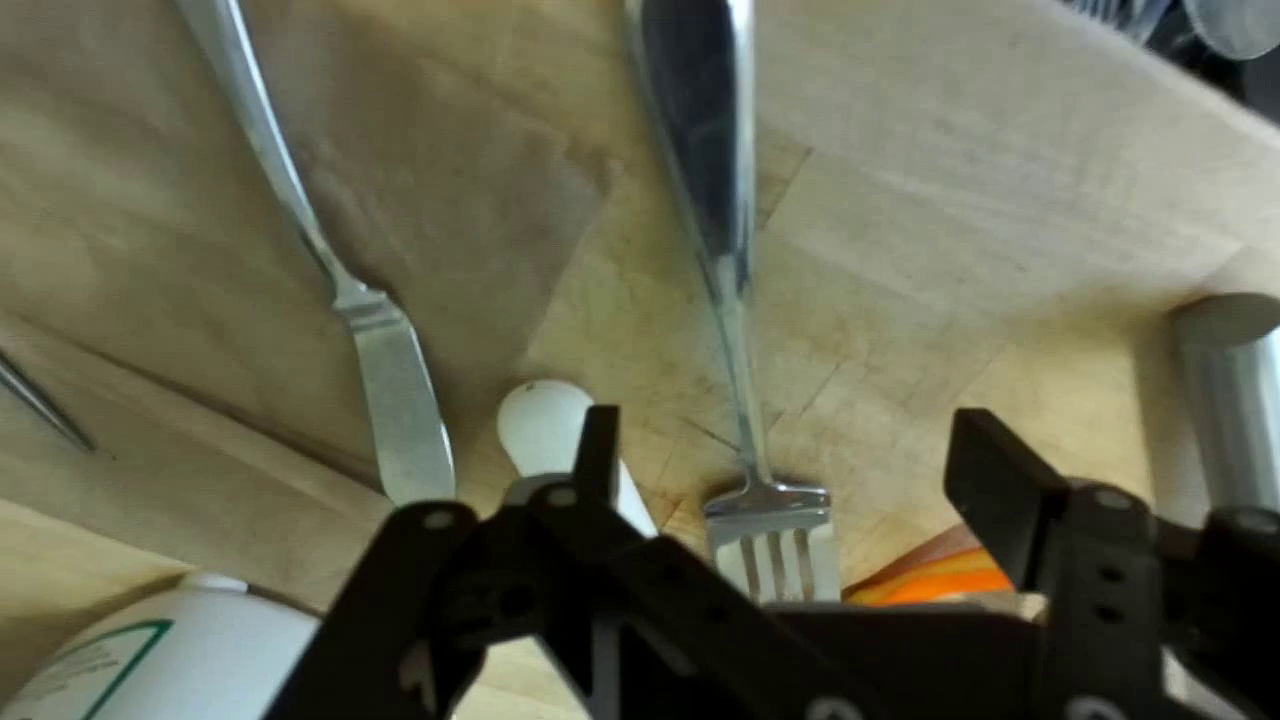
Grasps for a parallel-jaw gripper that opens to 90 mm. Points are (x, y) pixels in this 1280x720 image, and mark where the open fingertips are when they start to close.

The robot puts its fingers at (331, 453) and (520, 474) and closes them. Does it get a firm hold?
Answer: Yes

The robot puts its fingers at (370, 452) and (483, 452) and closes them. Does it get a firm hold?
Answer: Yes

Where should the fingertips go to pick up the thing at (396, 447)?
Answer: [[364, 448], [477, 426]]

